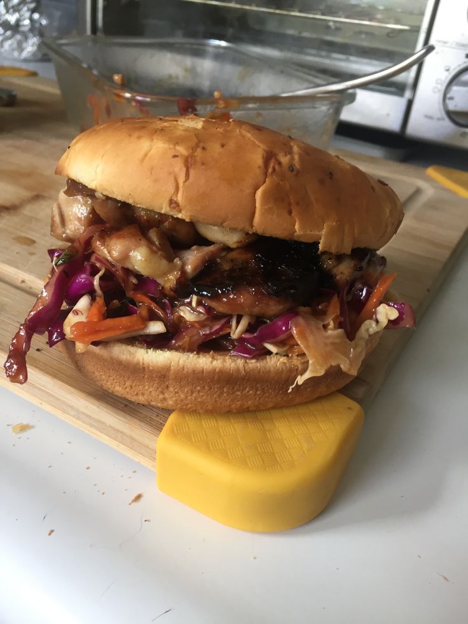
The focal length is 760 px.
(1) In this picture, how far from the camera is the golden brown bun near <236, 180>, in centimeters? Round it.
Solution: 24
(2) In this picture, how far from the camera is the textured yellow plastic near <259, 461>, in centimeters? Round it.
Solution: 24
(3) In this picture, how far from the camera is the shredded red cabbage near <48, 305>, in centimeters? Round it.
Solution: 26
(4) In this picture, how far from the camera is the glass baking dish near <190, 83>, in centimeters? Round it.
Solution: 53
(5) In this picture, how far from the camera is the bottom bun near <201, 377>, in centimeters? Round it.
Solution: 25
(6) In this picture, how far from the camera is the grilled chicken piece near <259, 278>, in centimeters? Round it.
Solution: 26
